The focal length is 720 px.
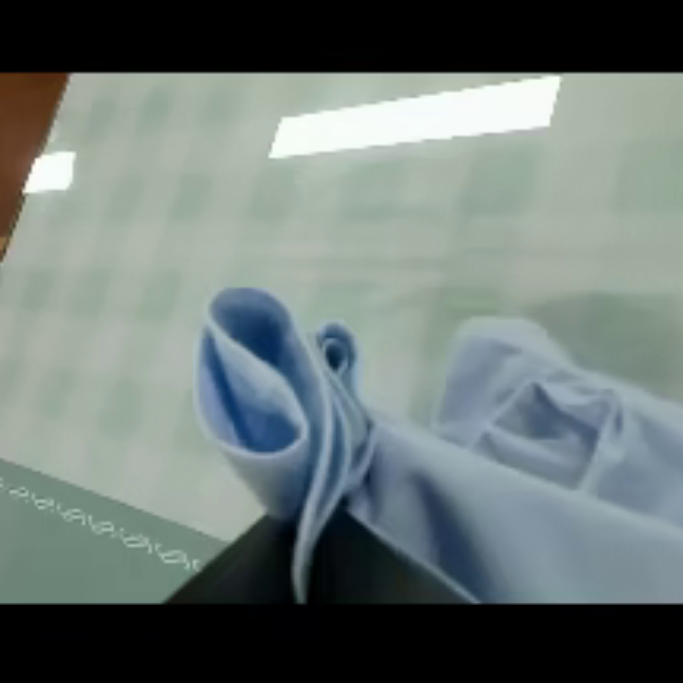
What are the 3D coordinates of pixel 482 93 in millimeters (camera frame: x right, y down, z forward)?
(74, -132, 400)

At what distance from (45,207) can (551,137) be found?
470 mm

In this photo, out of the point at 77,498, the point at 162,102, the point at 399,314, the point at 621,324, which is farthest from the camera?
the point at 162,102

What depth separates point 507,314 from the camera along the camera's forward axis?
0.34 m

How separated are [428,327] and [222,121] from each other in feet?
0.86

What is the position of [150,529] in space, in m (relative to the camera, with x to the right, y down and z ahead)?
(-0.116, 0.114, 0.429)

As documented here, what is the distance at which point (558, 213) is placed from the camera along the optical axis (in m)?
0.34

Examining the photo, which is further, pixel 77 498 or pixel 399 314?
pixel 77 498

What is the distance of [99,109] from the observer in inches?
25.71

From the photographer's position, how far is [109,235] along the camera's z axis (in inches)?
22.50

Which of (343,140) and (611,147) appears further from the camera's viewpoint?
(343,140)

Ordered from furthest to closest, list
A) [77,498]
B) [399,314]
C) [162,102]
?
[162,102]
[77,498]
[399,314]

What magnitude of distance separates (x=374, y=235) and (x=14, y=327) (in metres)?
0.37

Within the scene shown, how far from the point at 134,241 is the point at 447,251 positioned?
0.28 metres

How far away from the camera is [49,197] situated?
2.151 ft

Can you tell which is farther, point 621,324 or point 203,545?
point 203,545

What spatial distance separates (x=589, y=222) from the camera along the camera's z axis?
1.092 feet

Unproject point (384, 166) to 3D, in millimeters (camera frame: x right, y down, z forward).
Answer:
(24, -100, 421)

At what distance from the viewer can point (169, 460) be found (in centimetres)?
43.9

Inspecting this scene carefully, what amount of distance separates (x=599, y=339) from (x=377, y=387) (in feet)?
0.35

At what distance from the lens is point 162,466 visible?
44.1 cm

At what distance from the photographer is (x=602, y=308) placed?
31.5cm
